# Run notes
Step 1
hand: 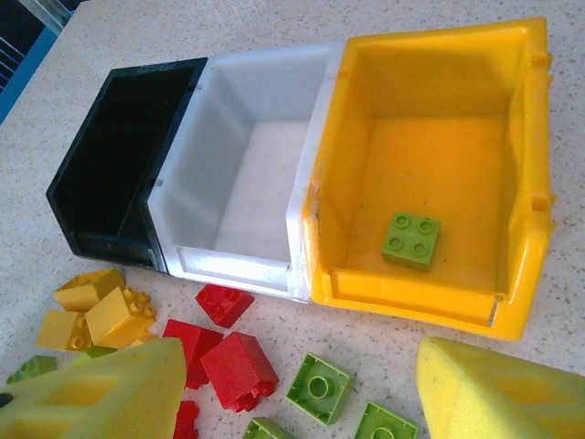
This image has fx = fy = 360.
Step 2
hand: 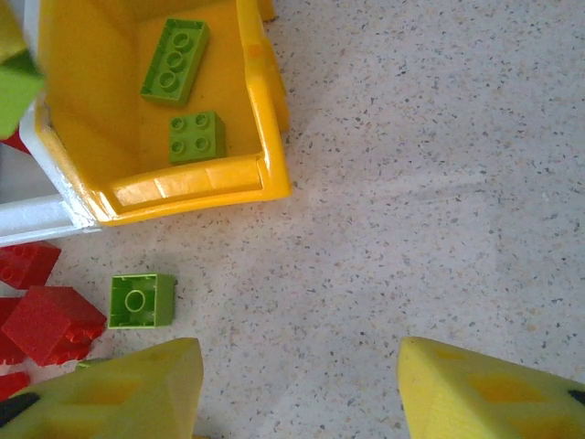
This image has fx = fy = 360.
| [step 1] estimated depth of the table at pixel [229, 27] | 449 millimeters. |
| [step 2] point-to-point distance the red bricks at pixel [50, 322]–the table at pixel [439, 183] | 247 millimeters. |
